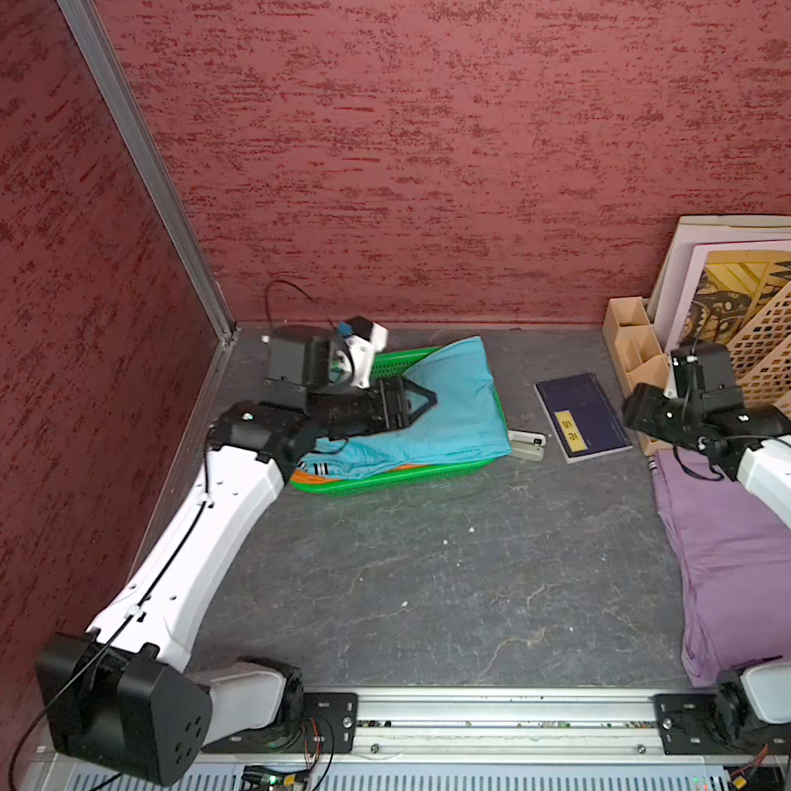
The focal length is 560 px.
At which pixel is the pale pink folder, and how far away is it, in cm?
(698, 237), 99.4 cm
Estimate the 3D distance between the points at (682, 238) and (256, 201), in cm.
77.2
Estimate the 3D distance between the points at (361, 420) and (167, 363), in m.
0.59
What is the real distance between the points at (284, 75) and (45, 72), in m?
0.31
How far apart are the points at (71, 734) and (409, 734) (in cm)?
45.7
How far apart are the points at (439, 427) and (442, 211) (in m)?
0.41
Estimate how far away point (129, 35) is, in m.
0.82
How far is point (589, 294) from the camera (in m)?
1.20
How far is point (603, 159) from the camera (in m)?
0.96
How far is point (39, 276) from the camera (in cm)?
72.8
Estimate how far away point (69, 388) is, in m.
0.79
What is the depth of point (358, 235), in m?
1.09
